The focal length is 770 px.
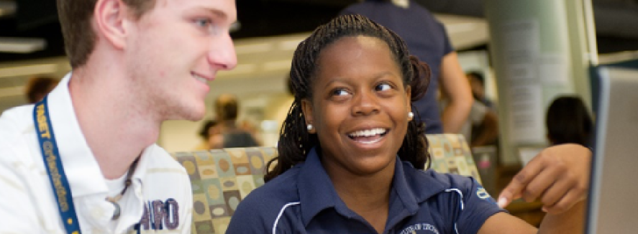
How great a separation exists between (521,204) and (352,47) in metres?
2.34

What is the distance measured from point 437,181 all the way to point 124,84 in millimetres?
763

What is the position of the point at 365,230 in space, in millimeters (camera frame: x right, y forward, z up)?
(87, 1453, -215)

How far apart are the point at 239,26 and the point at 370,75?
9907 mm

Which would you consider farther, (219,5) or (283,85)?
(283,85)

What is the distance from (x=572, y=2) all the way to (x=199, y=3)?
5.02 m

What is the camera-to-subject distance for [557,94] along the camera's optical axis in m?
5.11

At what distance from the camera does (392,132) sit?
152cm

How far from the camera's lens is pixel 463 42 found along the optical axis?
1495 centimetres

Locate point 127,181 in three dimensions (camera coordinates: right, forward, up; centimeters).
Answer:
(-26, 105, -9)

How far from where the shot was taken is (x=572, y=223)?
3.83 feet

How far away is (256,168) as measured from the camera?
1.71 meters

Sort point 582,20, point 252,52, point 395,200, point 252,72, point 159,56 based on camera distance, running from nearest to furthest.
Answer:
point 159,56 < point 395,200 < point 582,20 < point 252,52 < point 252,72

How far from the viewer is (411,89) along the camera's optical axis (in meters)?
1.68

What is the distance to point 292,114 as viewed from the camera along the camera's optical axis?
5.50 feet

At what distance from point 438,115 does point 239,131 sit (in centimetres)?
236

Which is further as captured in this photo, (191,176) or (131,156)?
(191,176)

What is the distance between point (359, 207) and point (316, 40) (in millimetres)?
357

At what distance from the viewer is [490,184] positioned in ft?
10.7

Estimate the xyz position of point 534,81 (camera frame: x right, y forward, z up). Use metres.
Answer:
(1.45, 5.23, 0.24)

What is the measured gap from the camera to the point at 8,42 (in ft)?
38.3

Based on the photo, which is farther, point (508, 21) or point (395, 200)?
point (508, 21)

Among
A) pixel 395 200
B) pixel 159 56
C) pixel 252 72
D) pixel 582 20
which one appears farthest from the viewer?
pixel 252 72
